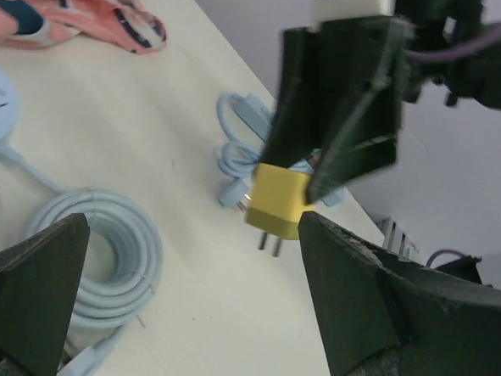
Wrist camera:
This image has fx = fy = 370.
If I wanted my jaws lined up with the cloth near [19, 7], how far would I slide sideways in centimetres?
Answer: 16.3 left
Along the gripper's forward direction, how far do the fingertips have left to the cloth in centimetres?
Answer: 25.4
Is the yellow plug still farther away than 2.7 centimeters along the line the tool tip is pointing? Return a boolean.
Answer: true
